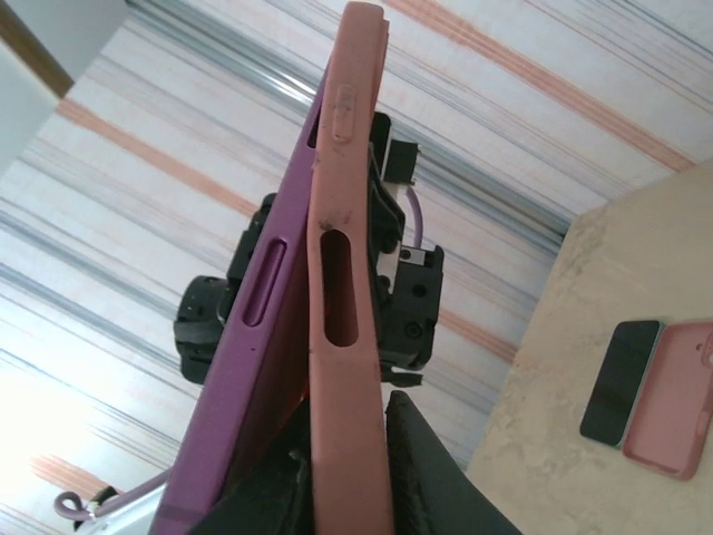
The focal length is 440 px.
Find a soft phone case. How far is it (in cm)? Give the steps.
Pixel: (664, 440)
Edges: (655, 470), (702, 322)
Span in the image = √((702 - 655)² + (470 - 322)²) = 155 px
True span ≈ 15.0 cm
Depth = focal length × true span / span in the image = 440 × 15.0 / 155 = 42.6 cm
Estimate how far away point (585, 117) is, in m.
0.59
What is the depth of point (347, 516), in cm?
6.3
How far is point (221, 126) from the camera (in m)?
0.82
